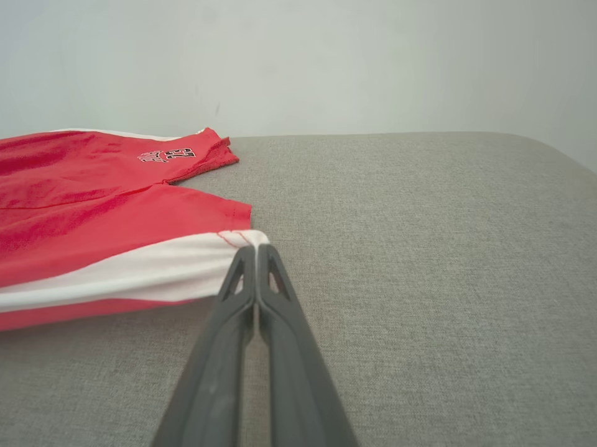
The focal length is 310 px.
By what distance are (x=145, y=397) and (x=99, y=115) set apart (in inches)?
25.47

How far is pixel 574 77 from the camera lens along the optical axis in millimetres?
572

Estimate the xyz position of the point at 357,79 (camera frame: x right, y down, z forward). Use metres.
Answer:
(0.104, -0.258, 0.575)

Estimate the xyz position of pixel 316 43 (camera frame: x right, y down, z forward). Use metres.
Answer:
(0.029, -0.308, 0.545)

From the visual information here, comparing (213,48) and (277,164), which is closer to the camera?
(277,164)

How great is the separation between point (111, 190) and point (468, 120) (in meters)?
0.620

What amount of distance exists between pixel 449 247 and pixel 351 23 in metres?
0.461

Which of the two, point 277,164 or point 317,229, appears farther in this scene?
point 277,164

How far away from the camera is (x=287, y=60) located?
1.833 feet

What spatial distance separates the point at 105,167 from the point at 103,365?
0.714 feet

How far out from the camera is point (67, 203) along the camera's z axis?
10.06 inches

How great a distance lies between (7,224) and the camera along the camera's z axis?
22.9 centimetres

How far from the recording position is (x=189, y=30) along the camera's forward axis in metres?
0.531

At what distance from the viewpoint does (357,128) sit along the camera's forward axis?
0.615 meters

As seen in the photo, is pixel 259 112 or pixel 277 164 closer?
pixel 277 164

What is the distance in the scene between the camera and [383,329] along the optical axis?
0.174m

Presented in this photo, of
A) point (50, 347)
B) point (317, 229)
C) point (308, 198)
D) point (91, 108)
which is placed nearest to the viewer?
point (50, 347)

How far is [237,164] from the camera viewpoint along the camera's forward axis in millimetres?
341

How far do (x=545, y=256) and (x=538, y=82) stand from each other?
0.510 meters

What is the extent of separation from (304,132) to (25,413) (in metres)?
0.581

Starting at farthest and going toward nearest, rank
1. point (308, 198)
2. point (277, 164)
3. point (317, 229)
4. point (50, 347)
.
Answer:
point (277, 164) → point (308, 198) → point (317, 229) → point (50, 347)

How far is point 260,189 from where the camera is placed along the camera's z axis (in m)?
0.292

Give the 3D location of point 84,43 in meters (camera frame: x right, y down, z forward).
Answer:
(-0.391, -0.333, 0.535)
